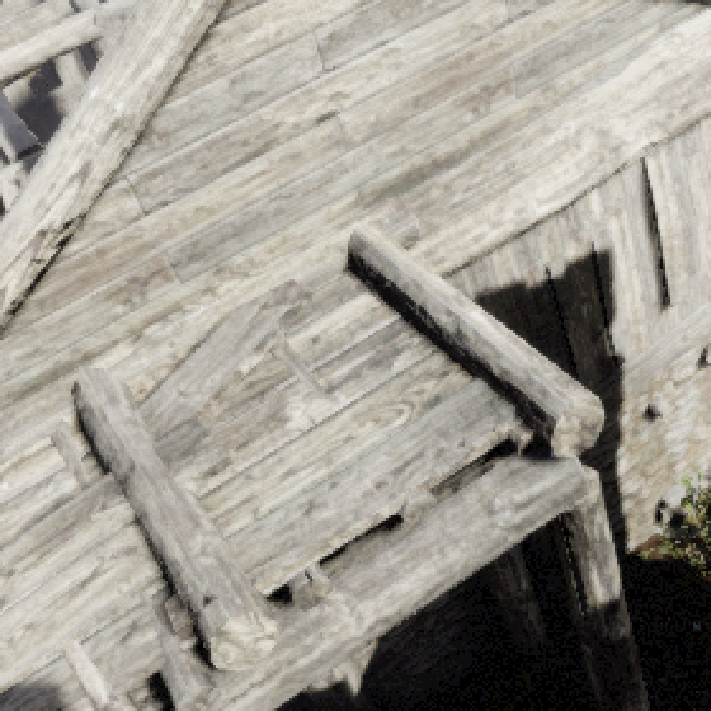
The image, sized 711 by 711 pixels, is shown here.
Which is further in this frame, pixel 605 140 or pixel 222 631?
pixel 605 140

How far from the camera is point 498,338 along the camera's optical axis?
16.9 feet

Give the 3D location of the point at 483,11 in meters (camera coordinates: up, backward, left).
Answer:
(2.44, -5.87, -0.91)

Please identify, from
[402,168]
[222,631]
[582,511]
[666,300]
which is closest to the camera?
[222,631]

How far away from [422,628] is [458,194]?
15.1 ft

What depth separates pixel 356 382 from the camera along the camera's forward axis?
17.8ft

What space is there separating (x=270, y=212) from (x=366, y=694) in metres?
5.10

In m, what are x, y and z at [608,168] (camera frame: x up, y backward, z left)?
(1.56, -6.91, -2.13)

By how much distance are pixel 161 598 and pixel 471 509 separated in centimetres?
189

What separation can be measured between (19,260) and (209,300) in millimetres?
1391

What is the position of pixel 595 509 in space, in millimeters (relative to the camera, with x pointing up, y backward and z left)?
(-1010, -5296, -1569)

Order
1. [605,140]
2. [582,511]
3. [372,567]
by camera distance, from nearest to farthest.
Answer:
[372,567] < [582,511] < [605,140]

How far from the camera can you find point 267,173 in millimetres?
5675

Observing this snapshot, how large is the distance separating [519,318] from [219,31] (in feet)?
12.2

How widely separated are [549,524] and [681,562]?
492cm

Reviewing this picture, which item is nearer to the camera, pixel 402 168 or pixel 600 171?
pixel 402 168

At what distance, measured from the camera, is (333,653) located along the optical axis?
15.2 ft

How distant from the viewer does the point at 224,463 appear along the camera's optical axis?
505cm

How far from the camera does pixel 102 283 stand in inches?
215

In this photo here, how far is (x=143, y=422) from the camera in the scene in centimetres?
542

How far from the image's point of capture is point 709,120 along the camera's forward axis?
7.46 metres

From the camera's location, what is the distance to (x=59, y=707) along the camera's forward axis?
4318mm
